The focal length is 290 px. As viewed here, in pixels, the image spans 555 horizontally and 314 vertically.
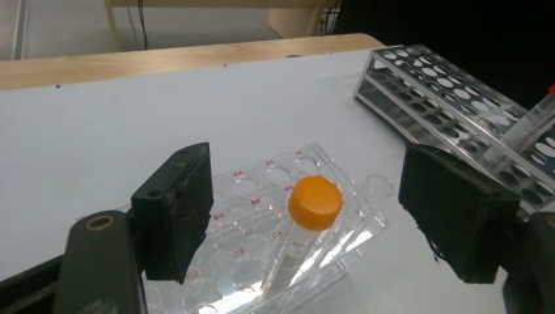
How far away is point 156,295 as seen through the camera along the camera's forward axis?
127mm

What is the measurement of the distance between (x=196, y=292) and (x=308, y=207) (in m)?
0.069

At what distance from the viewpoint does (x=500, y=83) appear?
2.947ft

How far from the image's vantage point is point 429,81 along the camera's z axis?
0.323 metres

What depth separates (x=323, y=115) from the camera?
1.195 feet

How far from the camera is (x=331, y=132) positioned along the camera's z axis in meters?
0.343

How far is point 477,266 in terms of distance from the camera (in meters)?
0.071

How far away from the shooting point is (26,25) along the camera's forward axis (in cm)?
167.4

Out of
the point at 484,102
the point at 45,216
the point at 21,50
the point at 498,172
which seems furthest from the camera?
the point at 21,50

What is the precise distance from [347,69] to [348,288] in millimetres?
351

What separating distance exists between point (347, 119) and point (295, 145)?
0.095 m

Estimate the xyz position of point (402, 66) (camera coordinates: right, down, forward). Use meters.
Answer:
(0.154, -0.112, 0.348)

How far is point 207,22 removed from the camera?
83.39 inches

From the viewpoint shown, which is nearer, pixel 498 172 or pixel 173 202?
pixel 173 202

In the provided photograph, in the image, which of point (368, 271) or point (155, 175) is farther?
point (368, 271)

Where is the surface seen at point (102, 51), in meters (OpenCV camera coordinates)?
(-1.006, -0.609, 1.624)

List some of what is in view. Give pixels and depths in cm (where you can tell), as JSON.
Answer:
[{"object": "metal rack", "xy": [450, 85], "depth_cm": 32.4}, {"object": "clear plastic rack", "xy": [262, 190]}]

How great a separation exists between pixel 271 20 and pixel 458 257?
2.452 meters
